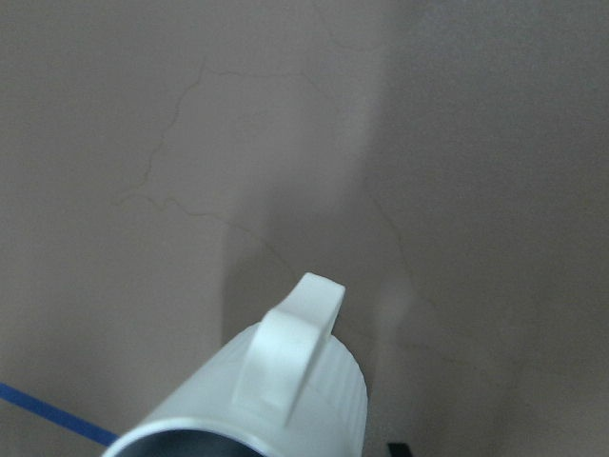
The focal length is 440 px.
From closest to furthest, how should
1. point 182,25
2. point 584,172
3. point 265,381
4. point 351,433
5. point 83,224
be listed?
point 265,381 < point 351,433 < point 584,172 < point 182,25 < point 83,224

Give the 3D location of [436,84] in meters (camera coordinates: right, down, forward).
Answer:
(0.058, -0.063, 0.193)

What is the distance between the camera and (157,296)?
0.236 meters

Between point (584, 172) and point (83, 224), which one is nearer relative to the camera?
point (584, 172)

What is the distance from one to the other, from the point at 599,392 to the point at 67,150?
0.286 meters

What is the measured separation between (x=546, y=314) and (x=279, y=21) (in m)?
0.180

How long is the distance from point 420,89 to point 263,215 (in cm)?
9.4

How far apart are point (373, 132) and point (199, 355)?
0.146 metres

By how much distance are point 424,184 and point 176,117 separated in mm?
126

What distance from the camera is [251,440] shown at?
0.118 metres

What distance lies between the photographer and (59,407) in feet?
0.853

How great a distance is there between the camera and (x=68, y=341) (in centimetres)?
25.4

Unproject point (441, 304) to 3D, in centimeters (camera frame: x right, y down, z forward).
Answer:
(6.3, 3.6, 20.4)

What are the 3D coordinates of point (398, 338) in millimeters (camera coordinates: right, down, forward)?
(45, 54, 211)

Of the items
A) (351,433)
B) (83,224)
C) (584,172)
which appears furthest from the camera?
(83,224)

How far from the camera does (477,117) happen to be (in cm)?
19.1

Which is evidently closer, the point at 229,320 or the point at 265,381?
the point at 265,381

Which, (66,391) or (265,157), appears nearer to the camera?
(265,157)

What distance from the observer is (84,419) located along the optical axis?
0.844 feet

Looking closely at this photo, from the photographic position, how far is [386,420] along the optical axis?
21.7 centimetres

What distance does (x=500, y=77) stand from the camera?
0.187m

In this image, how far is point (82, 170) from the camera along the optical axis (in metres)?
0.236

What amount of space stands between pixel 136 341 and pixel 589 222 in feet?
0.758
